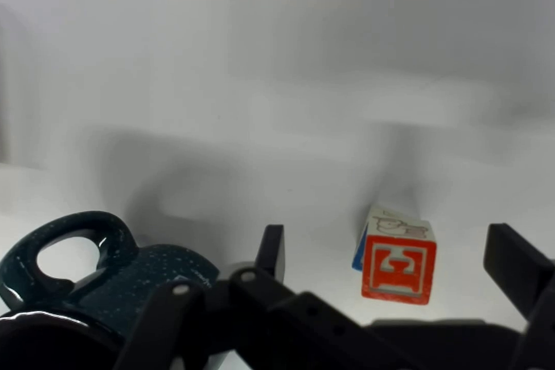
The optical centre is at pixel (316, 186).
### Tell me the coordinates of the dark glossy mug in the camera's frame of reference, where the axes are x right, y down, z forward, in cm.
(-11.0, 6.2, 16.5)

